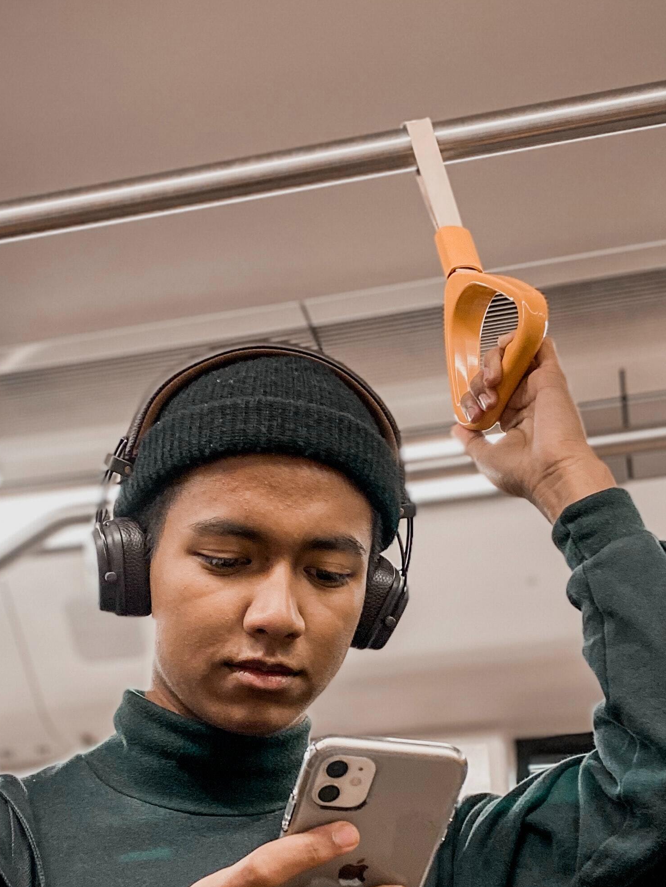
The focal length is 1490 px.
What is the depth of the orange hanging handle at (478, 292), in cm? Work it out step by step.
Opposite edges: (427, 118), (482, 431)
Actual span ≈ 32.3 cm
Span in pixels = sqrt((482 - 427)^2 + (431 - 118)^2) = 318 px
Depth = focal length * actual span / span in pixels = 1490 * 32.3 / 318 = 151.3 cm
